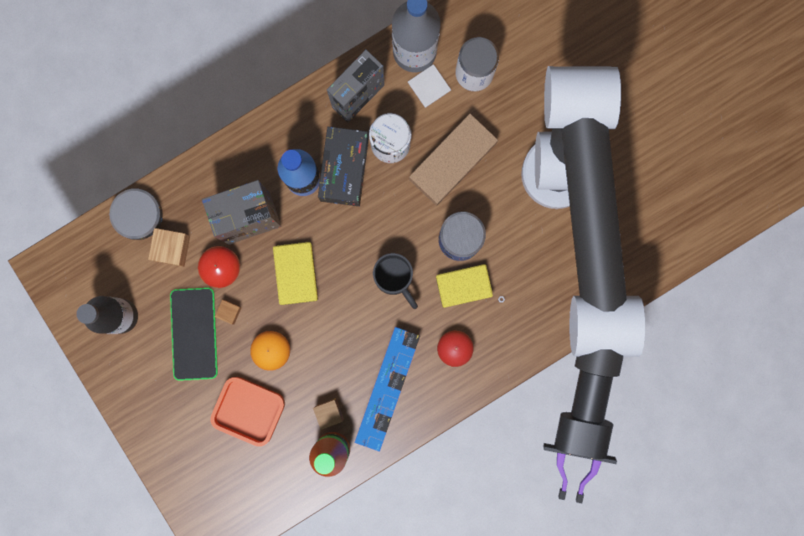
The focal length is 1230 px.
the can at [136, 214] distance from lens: 2.08 meters
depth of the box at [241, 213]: 1.94 meters
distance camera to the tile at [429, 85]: 2.12 meters
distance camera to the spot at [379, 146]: 2.00 meters
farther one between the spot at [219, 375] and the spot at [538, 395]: the spot at [538, 395]
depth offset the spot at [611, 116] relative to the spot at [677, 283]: -0.31 meters
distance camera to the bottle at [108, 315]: 1.93 meters
